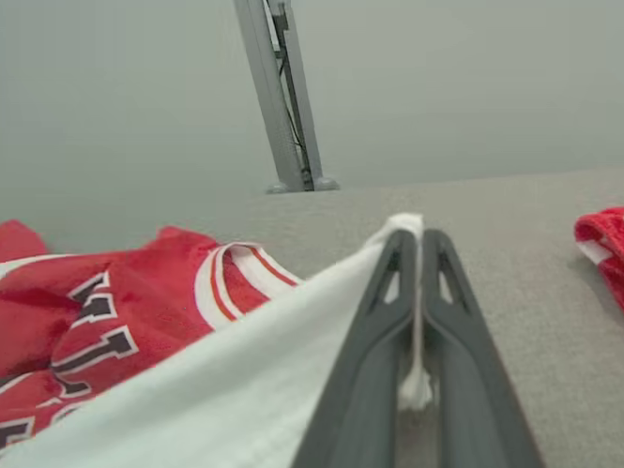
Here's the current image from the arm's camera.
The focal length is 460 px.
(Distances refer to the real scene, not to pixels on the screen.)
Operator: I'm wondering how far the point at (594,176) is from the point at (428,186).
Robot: 15.0 cm
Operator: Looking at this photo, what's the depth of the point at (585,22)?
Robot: 56.6 cm
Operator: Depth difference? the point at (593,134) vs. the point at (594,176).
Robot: 27.1 cm
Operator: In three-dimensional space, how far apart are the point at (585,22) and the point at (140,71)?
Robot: 63.4 cm
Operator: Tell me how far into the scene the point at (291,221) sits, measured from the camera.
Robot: 39.0 cm
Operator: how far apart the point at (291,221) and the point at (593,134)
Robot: 52.9 cm
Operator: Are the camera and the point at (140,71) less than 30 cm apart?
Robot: no
